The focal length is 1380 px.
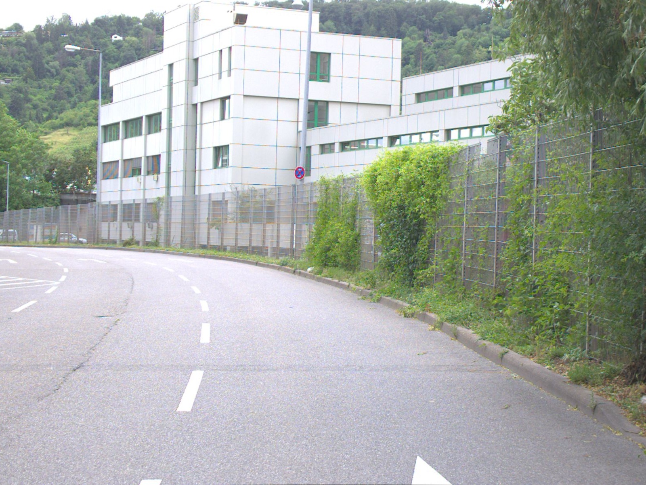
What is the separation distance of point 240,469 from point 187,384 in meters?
4.63

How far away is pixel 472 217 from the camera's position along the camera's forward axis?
71.3ft

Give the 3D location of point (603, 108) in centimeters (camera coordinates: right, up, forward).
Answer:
(242, 115, 1192)

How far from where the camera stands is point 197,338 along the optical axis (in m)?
17.8

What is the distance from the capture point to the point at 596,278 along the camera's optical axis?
13.9 meters

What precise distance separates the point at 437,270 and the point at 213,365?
1034 cm

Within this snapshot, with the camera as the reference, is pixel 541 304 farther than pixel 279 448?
Yes

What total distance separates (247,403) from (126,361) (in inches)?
140

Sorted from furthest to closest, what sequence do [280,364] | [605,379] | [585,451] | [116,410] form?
[280,364], [605,379], [116,410], [585,451]

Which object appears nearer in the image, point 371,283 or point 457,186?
point 457,186

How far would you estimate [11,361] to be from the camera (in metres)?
14.9

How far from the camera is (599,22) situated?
36.9 feet

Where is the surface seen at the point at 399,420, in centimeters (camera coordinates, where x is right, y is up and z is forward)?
(59, -138, 1080)

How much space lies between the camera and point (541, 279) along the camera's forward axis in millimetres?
15960

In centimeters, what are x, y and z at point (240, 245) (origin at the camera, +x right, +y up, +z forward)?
(-331, -14, 5540)

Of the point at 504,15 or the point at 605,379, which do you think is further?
the point at 504,15

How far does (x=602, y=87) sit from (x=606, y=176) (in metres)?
2.17

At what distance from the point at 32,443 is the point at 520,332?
719cm

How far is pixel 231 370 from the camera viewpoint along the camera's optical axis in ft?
46.8

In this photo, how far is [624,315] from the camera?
11924 millimetres

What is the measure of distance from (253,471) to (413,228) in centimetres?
1809

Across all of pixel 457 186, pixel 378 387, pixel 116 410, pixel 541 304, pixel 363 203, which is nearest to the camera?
pixel 116 410

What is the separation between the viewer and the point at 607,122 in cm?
1143
